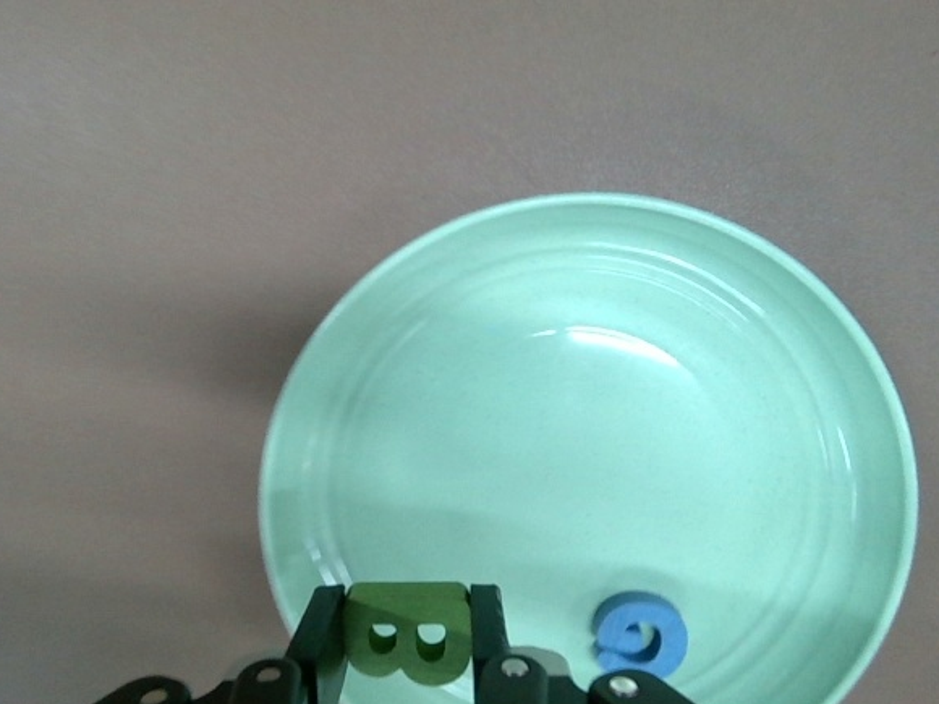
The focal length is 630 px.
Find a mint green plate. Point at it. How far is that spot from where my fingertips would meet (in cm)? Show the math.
Where the fingertips would meet: at (406, 618), depth ~ 16.4 cm
Mint green plate: at (573, 439), depth ~ 21.1 cm
Forward = object depth - fingertip depth = 21.1 - 16.4 = 4.7 cm
Right of the fingertips ~ 5.3 cm
Down from the fingertips ~ -4.3 cm
Distance = sqrt(forward**2 + right**2 + down**2) = sqrt(4.7**2 + 5.3**2 + (-4.3)**2) = 8.3 cm
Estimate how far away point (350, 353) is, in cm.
20.4
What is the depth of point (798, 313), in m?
0.187
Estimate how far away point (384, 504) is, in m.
0.219
